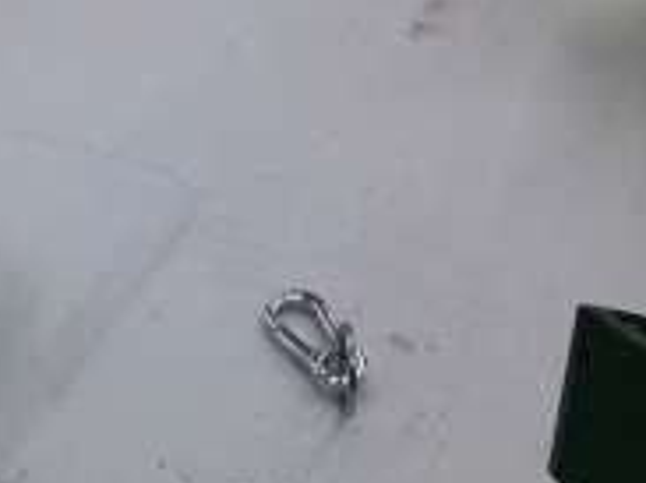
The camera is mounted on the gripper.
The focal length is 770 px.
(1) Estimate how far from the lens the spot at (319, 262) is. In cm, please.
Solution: Maybe 30.7 centimetres.
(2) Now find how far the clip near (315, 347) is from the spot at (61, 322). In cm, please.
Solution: Best guess: 9.4 centimetres.
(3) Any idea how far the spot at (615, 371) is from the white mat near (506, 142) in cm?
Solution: 29.0 centimetres or so.
